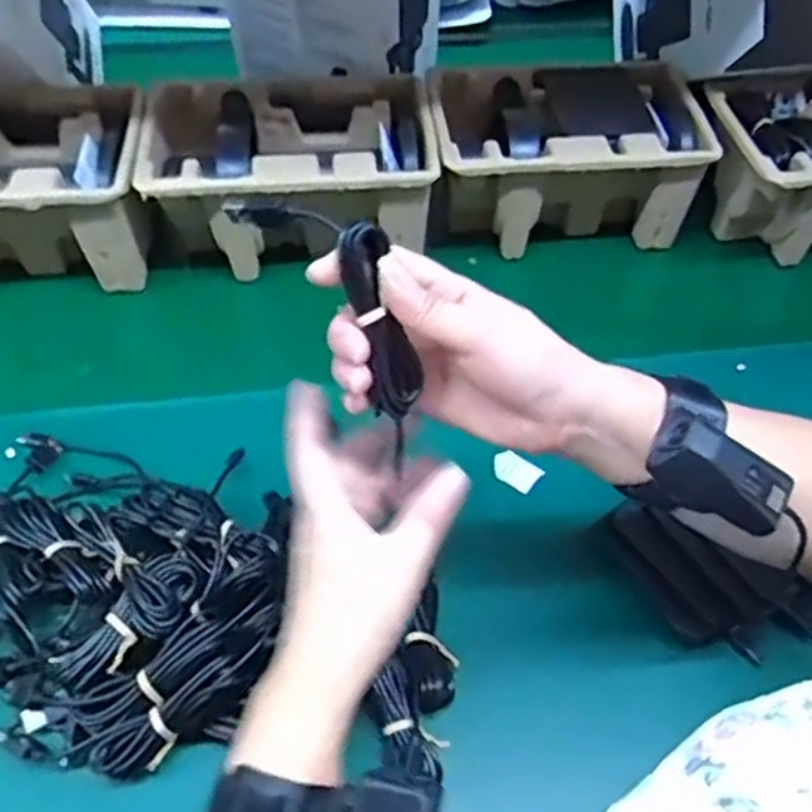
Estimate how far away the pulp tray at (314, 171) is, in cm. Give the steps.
Edges: (132, 182), (441, 173)
Actual size: about 25.6 cm
Size in the image = sqrt((441 - 132)^2 + (182 - 173)^2) = 309 px
Focal length: about 820 px
Distance from the camera = focal length * actual size / size in the image = 820 * 25.6 / 309 = 67.9 cm
